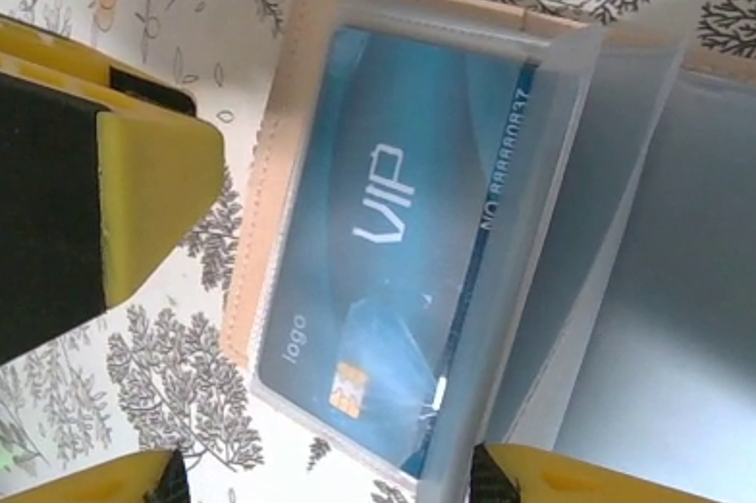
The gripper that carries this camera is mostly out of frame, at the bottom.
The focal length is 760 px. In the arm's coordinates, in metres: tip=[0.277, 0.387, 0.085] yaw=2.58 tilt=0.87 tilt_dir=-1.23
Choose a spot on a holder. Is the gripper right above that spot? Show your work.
Holder: pixel (743, 234)
Spot straight below the gripper: (567, 394)
Gap right in the image ≈ 0.031 m
Gap up in the image ≈ 0.030 m
Image right, in the arm's axes = (cos(yaw), sin(yaw)) = (cos(2.58), sin(2.58)) = (-0.846, 0.533)
Image up, in the arm's axes = (-sin(yaw), cos(yaw)) = (-0.533, -0.846)
Move = gap right · image right + gap up · image up = 0.031 · (-0.846, 0.533) + 0.030 · (-0.533, -0.846) = (-0.042, -0.009) m
Target = tip + move = (0.277, 0.387) + (-0.042, -0.009) = (0.235, 0.378) m
Distance to move = √((-0.042)² + (-0.009)²) = 0.043 m
Lined up (within 0.02 m)? 0.043 ≥ 0.02, so no
